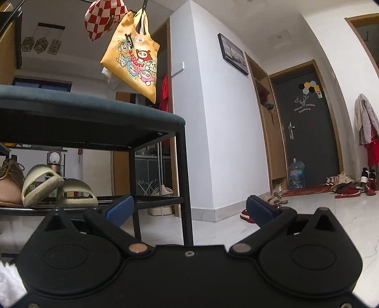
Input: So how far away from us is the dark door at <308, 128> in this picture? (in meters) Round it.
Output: 2.30m
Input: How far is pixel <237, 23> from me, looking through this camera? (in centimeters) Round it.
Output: 222cm
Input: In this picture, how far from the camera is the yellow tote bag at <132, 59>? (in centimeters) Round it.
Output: 70cm
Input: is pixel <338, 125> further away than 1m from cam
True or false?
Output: true
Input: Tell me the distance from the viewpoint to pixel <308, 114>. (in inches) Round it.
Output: 91in
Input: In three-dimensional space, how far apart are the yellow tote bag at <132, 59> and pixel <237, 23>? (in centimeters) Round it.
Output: 251cm
